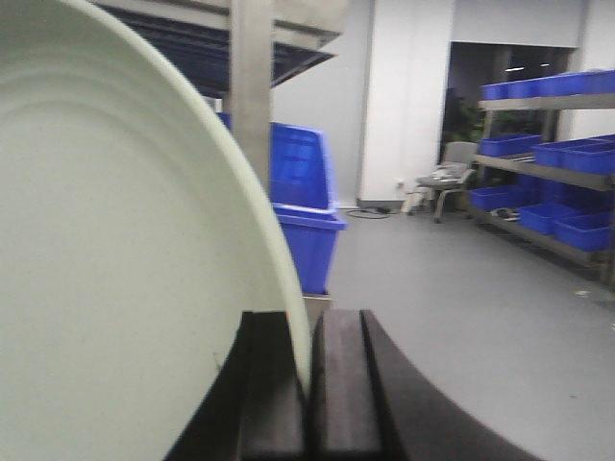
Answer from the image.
Q1. Depth to the steel post at pixel (252,96), please. Use a full sentence.
A1. The distance from the camera to the steel post at pixel (252,96) is 74.2 centimeters.

Q2. which of the blue bin at pixel (303,226) and the green plate at pixel (115,269) does the camera see from farther away
Use a full sentence.
A2. Given the blue bin at pixel (303,226) and the green plate at pixel (115,269), the farther one from the lens is the blue bin.

Q3. Find the distance between the grey floor at pixel (461,317) and the camera. Use a full sentence.
A3. From the viewpoint of this photo, the grey floor at pixel (461,317) is 245.6 centimeters away.

Q4. Which of point (340,432) or point (256,192) is the shorter distance from the camera? Use a full sentence.
A4. Checking point (340,432) against point (256,192), the one with less depth is point (340,432).

Q5. Let me know the depth of point (198,211). Use a full sentence.
A5. The distance between the lens and point (198,211) is 13.5 centimeters.

Q6. Which is farther from the spot the photo was taken from, point (331,371) or point (253,295)? Use a full sentence.
A6. Out of point (331,371) and point (253,295), the one further from the camera is point (253,295).

